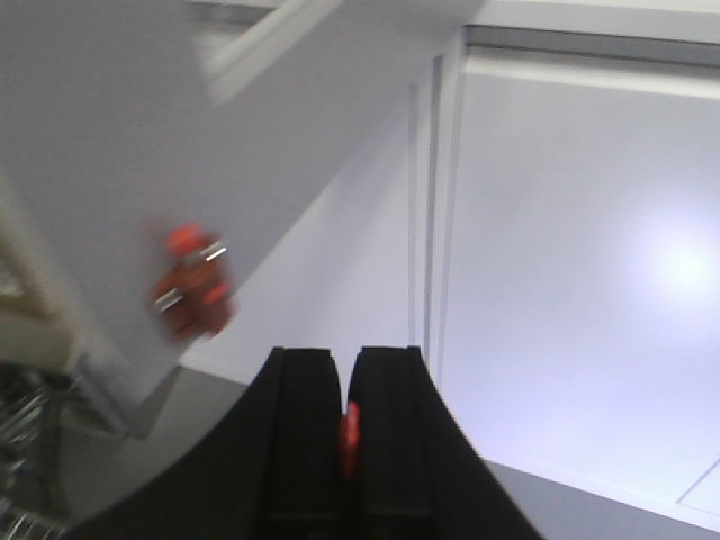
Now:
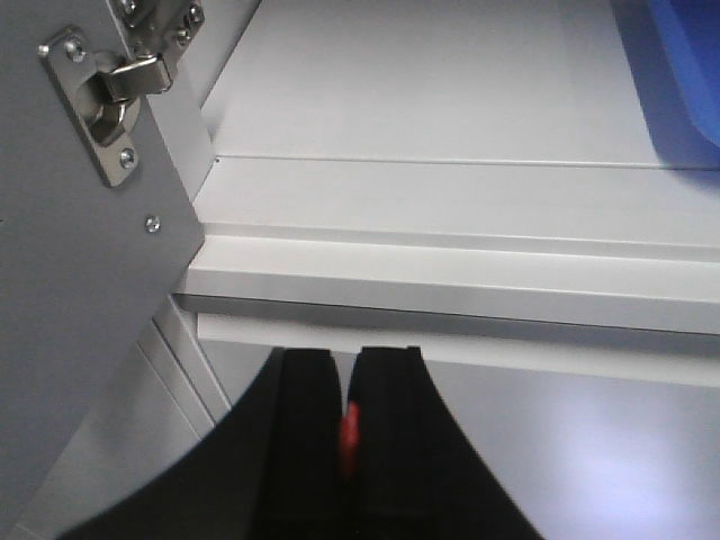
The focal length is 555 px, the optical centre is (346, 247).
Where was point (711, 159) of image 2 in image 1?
out of view
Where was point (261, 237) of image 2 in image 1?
out of view
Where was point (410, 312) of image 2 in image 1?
[633, 40]
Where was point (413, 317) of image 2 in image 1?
[633, 45]
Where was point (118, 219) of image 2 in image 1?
out of view
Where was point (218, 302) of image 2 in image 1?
[494, 33]
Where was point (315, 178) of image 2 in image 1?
out of view
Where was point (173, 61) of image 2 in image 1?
out of view
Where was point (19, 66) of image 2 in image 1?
out of view
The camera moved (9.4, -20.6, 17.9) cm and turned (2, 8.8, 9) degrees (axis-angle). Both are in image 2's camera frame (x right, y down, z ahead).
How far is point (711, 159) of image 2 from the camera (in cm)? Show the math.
Match in image 1: out of view, so can't triangulate
Estimated depth ≈ 29.4 cm
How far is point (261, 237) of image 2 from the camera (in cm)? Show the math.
Match in image 1: out of view, so can't triangulate
Estimated depth ≈ 29.9 cm
